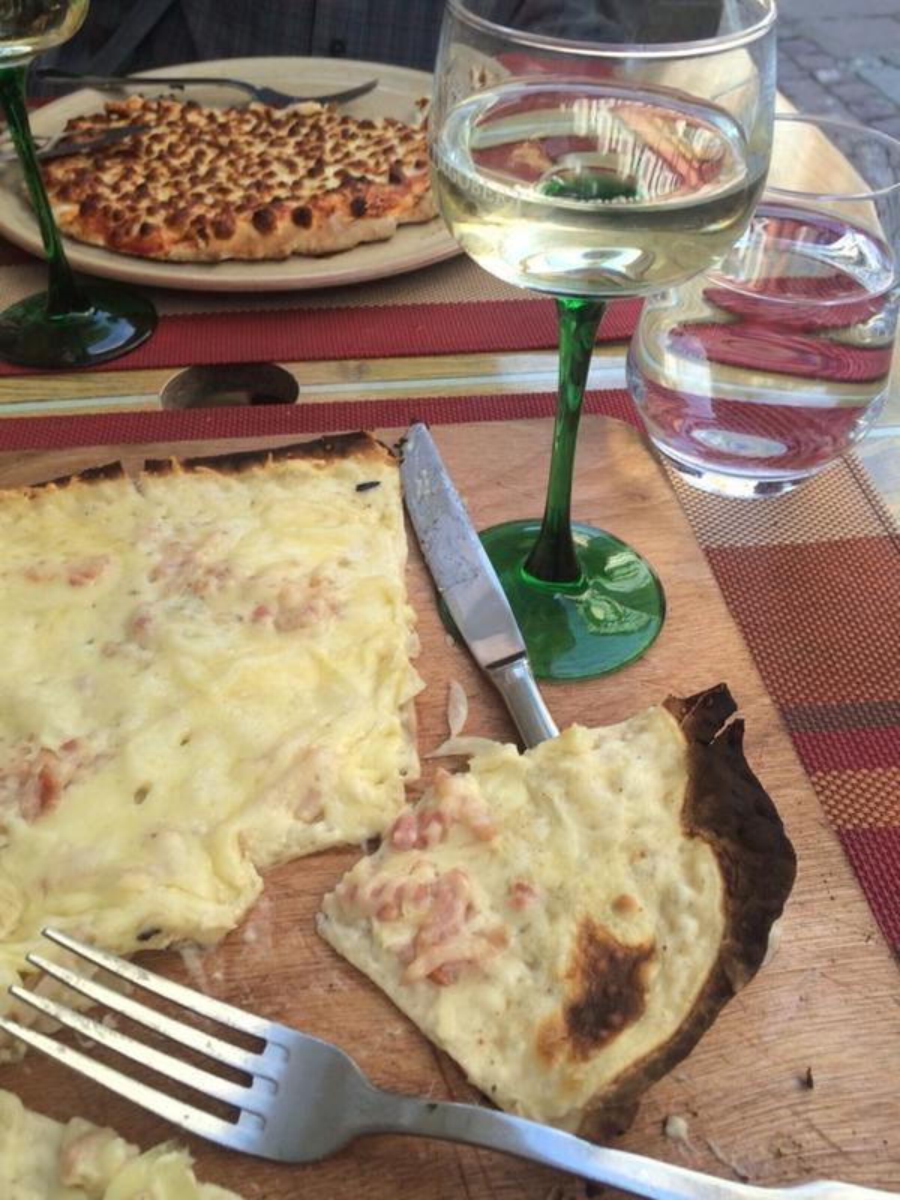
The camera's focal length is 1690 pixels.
the metal fork at pixel (197, 80) depth value (millimeters): 829
the green glass stem at pixel (567, 419) z distance from camera (millimeters): 519
the table knife at pixel (470, 584) distance from lens (millimeters): 518
pixel (201, 137) distance from viewpoint (millimeters): 785
